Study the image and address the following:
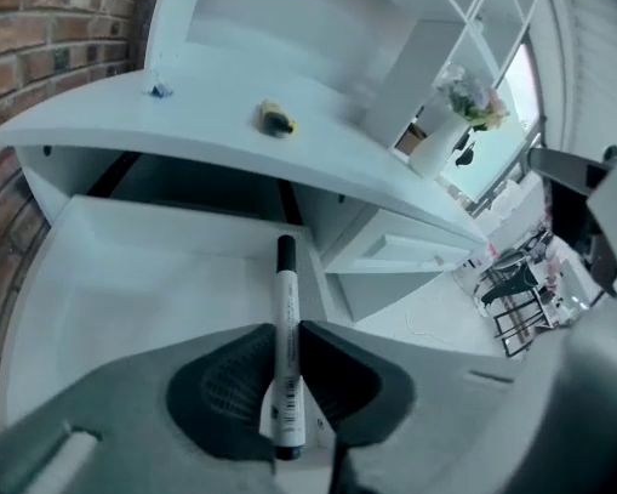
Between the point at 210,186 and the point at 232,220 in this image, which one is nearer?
the point at 232,220

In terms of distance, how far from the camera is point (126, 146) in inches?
3.00

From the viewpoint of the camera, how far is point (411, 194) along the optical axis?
0.24 m

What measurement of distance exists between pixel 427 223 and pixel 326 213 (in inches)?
6.22

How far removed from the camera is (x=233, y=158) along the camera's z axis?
11.2 cm

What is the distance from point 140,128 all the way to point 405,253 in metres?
0.39

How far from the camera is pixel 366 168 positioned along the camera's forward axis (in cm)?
22.0

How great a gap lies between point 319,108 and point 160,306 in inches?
29.24

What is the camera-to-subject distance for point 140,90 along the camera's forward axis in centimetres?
11.5

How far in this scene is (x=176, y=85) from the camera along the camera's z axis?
0.16 metres

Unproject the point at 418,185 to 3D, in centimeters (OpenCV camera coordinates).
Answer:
(23.0, -12.3, 34.3)

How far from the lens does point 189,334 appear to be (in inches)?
7.31

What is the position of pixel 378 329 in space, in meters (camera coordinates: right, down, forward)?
(0.423, 0.491, 1.034)

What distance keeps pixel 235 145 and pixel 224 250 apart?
7.25 inches

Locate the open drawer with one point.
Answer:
(118, 294)

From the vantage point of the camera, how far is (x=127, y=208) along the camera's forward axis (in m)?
0.16

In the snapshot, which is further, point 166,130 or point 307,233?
point 307,233

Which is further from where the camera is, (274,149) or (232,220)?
(232,220)
